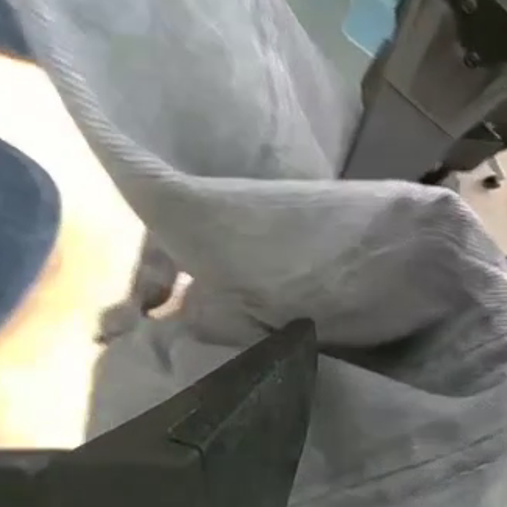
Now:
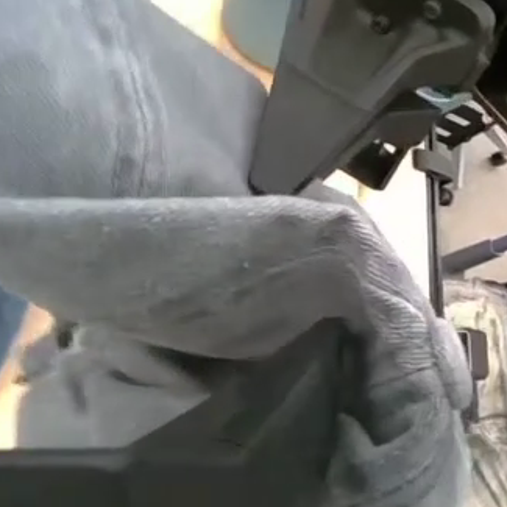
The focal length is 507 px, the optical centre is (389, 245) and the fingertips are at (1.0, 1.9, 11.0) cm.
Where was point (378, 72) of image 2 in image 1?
[468, 105]
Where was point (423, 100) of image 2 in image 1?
[490, 133]
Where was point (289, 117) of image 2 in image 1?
[386, 134]
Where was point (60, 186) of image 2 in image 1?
[211, 166]
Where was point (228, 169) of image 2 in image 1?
[328, 172]
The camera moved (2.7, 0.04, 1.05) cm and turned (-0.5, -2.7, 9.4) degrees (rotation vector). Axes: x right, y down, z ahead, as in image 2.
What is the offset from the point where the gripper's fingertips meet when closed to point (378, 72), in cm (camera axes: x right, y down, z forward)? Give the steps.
Same point in image 1: (468, 105)
Lens distortion: small
Without the rotation = (468, 105) rotated by (0.5, 2.7, -9.4) degrees = (468, 86)
Shift in x = 468 - 378 = 90 px
Pixels from centre = 468 - 389 = 79 px
Depth = (focal length · move right - pixels from centre · move ahead) / shift = (507 · 2.7 - 79 · 1.05) / 90 = (1368.9 - 82.95) / 90 = 1285.95 / 90 = 14.3 cm
Right of the camera = (x - centre x) · depth / focal length = (378 - 389) · 14.3 / 507 = -0.3 cm
Down from the camera = (y - centre y) · depth / focal length = (72 - 245) · 14.3 / 507 = -4.9 cm
Offset = (right, down, depth) - fingertips = (-0.3, -4.9, 14.3) - (1.0, 1.9, 11.0) = (-1.3, -6.8, 3.3) cm
Would the fingertips close on that exact spot? no
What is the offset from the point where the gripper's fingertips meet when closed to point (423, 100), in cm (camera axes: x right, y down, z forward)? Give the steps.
Same point in image 1: (490, 133)
Lens distortion: small
Without the rotation = (490, 133) rotated by (0.5, 2.7, -9.4) degrees = (495, 110)
Shift in x = 495 - 423 = 72 px
Pixels from centre = 495 - 389 = 106 px
Depth = (focal length · move right - pixels from centre · move ahead) / shift = (507 · 2.7 - 106 · 1.05) / 72 = (1368.9 - 111.3) / 72 = 1257.6 / 72 = 17.5 cm
Right of the camera = (x - centre x) · depth / focal length = (423 - 389) · 17.5 / 507 = 1.2 cm
Down from the camera = (y - centre y) · depth / focal length = (100 - 245) · 17.5 / 507 = -5.0 cm
Offset = (right, down, depth) - fingertips = (1.2, -5.0, 17.5) - (1.0, 1.9, 11.0) = (0.2, -6.9, 6.5) cm
Would the fingertips close on that exact spot? no
